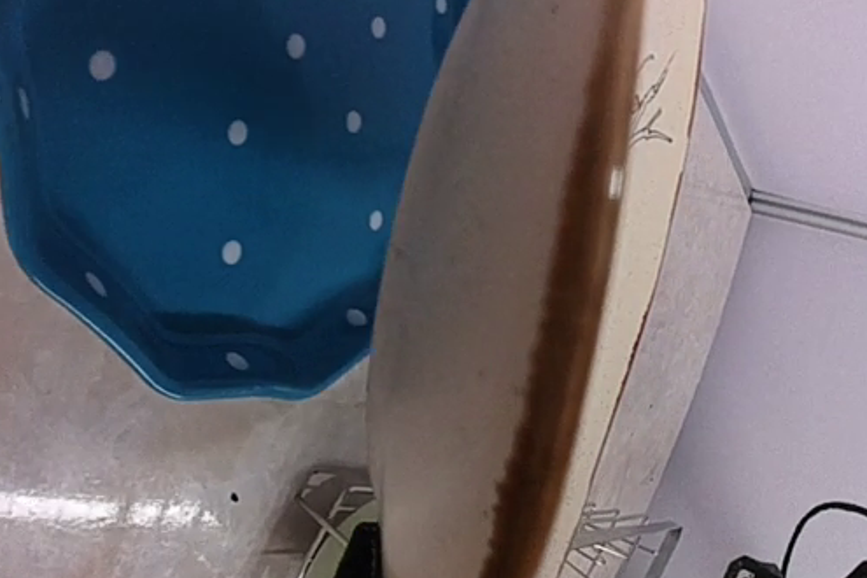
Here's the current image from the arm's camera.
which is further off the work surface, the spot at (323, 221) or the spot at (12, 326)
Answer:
spot at (323, 221)
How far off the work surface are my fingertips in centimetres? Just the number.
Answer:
14.7
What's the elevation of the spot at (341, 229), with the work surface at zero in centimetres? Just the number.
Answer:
4.5
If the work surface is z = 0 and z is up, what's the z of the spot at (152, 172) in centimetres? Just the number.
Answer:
5.3
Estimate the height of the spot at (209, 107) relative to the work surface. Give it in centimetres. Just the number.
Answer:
5.1
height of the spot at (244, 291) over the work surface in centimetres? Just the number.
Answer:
5.0
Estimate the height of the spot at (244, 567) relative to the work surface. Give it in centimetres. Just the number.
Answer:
0.0
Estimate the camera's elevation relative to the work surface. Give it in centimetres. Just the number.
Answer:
19.7
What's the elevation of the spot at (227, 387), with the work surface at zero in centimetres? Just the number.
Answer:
6.8
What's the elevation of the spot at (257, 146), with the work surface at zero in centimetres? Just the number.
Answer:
4.9
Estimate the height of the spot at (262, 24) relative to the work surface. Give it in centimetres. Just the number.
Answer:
4.8
